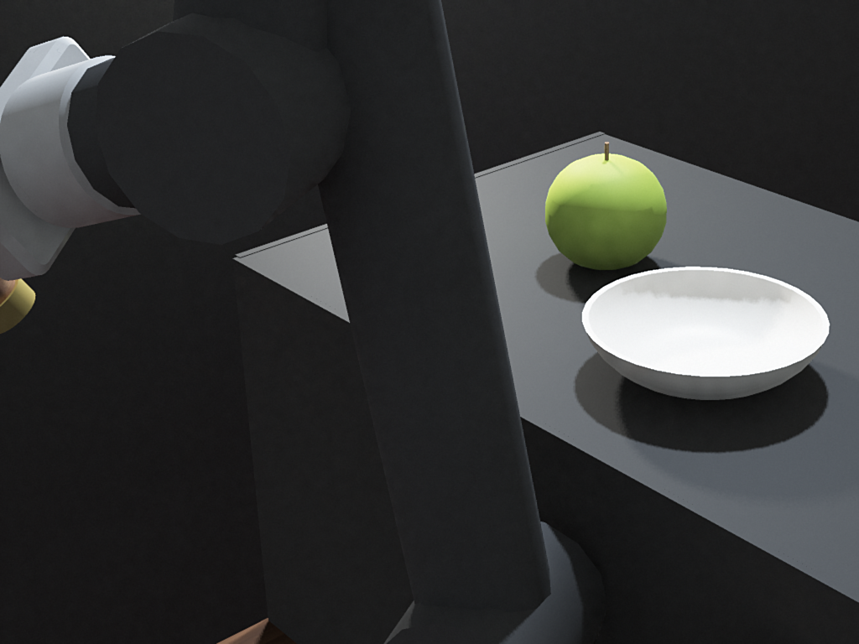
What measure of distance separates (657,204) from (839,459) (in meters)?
0.22

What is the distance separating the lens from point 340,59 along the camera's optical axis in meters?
0.60

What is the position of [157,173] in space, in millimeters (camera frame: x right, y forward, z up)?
(-101, 593, 55)

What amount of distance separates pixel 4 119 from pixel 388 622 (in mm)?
413

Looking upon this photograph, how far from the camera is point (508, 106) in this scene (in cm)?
134.0

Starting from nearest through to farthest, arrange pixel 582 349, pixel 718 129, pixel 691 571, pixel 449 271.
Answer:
pixel 449 271, pixel 691 571, pixel 582 349, pixel 718 129

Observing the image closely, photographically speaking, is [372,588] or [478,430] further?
[372,588]

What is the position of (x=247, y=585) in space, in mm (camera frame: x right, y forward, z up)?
(-151, 1327, -220)

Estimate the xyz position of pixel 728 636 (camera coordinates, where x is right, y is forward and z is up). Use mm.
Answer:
(132, 701, -139)

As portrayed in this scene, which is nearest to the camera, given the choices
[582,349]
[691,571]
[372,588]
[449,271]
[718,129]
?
[449,271]

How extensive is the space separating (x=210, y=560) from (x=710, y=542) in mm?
678

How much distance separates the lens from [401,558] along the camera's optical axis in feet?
2.97

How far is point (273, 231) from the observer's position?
1221mm

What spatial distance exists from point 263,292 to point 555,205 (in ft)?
0.59

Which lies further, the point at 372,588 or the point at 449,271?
the point at 372,588

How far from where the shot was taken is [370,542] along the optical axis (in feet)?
3.04

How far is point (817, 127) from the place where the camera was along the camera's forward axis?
5.368 ft

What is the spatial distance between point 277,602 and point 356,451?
19.1 cm

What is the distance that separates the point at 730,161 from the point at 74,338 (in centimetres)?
71.4

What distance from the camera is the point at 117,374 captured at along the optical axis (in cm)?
117.0

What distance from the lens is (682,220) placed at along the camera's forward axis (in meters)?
0.98

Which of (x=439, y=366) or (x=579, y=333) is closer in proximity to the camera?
(x=439, y=366)

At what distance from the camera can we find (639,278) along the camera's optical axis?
83.9 centimetres
